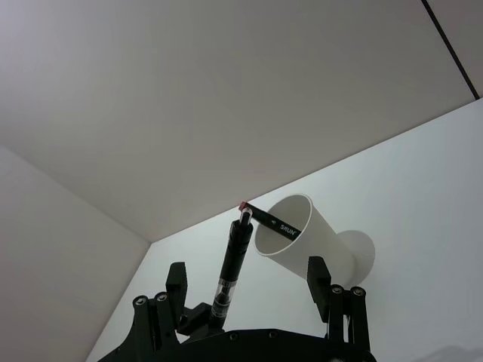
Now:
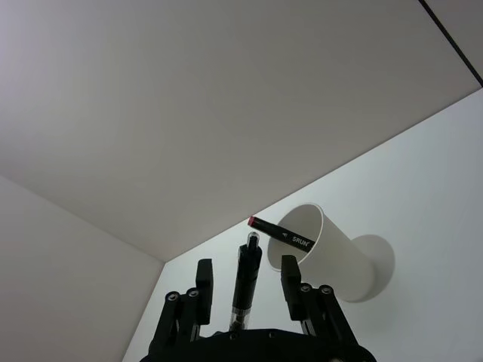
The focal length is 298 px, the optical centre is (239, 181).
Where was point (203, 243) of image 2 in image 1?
[192, 227]
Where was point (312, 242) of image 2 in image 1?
[299, 231]
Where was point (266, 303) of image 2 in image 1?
[248, 288]
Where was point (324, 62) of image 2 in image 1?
[328, 59]
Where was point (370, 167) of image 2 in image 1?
[361, 167]
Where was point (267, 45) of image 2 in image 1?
[275, 36]
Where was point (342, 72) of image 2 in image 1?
[344, 70]
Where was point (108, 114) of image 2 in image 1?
[109, 88]
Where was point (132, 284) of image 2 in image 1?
[117, 261]
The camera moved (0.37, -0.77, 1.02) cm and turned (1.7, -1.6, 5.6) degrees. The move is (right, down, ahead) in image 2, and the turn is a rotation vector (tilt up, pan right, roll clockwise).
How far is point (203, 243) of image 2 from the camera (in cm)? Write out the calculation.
Same point in image 1: (192, 227)
Lens distortion: small
With the camera's turn undone = (192, 227) rotated by (-1.7, 1.6, -5.6) degrees = (205, 240)
Shift in y = 240 − 243 = -3 px, too small to triangulate
Depth ≈ 82.7 cm
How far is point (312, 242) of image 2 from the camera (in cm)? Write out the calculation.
Same point in image 1: (299, 231)
Lens distortion: small
With the camera's turn undone = (299, 231) rotated by (-1.7, 1.6, -5.6) degrees = (313, 234)
Shift in y = 234 − 242 = -8 px, too small to triangulate
Depth ≈ 36.1 cm
